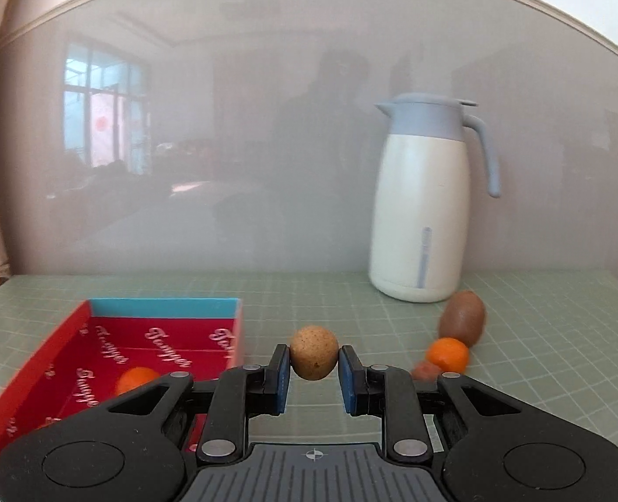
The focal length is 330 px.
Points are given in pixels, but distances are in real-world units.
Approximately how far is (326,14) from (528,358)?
1.737ft

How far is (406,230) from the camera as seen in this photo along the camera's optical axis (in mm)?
380

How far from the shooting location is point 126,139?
45.0 centimetres

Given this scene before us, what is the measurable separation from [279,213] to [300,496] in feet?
1.51

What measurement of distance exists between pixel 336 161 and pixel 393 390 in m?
0.42

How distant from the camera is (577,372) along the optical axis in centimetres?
23.9

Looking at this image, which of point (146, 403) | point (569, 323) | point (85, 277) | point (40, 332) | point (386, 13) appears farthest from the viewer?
point (85, 277)

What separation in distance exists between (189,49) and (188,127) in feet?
0.43

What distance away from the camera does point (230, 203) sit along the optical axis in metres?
0.49

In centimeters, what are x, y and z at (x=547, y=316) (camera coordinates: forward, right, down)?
(35.2, 32.3, 8.2)

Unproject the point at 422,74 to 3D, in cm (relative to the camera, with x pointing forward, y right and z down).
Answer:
(43.1, 17.2, -27.5)

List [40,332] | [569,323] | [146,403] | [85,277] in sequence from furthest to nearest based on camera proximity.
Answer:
[85,277] > [569,323] > [40,332] > [146,403]

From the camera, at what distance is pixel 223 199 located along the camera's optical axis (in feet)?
1.59

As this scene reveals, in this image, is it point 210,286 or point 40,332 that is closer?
point 40,332

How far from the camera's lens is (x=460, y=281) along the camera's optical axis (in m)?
0.46

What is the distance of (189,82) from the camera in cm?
43.1

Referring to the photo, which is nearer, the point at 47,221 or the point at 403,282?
the point at 403,282

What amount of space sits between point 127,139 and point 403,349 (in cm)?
50.1

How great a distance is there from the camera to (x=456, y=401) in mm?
74

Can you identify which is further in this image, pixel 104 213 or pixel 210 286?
pixel 104 213

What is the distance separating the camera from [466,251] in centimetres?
51.0

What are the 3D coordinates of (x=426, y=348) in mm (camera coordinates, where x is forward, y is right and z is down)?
(308, 120, 99)

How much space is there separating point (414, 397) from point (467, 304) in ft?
0.79
